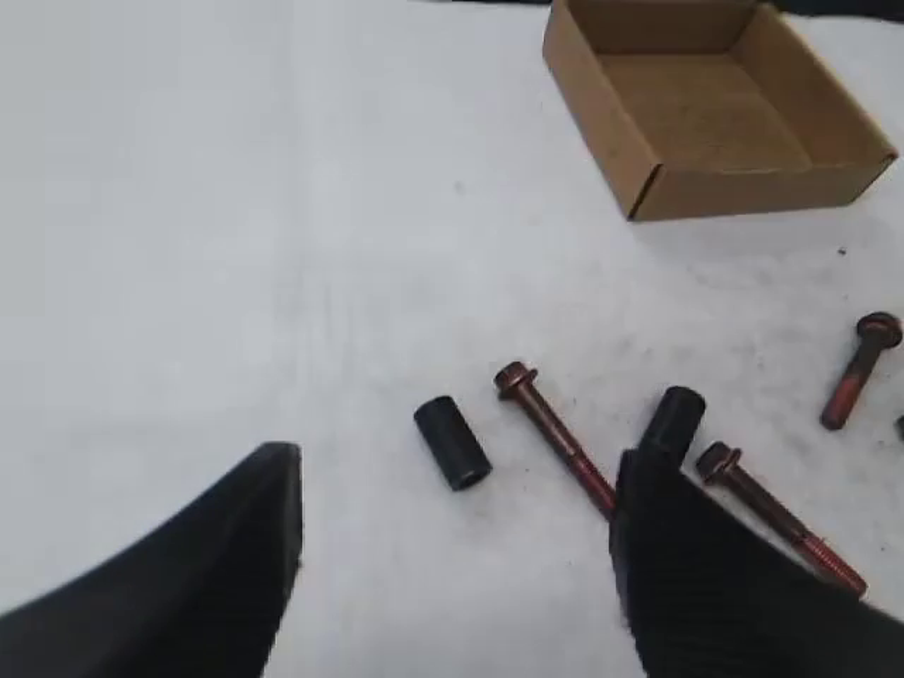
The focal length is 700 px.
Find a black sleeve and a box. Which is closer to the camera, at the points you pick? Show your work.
Black sleeve: pixel (452, 442), depth ≈ 26.7 cm
Box: pixel (714, 106), depth ≈ 45.5 cm
Depths: 26.7 < 45.5
Closer: black sleeve
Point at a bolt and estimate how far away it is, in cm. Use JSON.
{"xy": [554, 437], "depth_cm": 28.2}
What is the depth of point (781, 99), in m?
0.459
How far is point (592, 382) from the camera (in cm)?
31.2
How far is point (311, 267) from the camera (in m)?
0.322
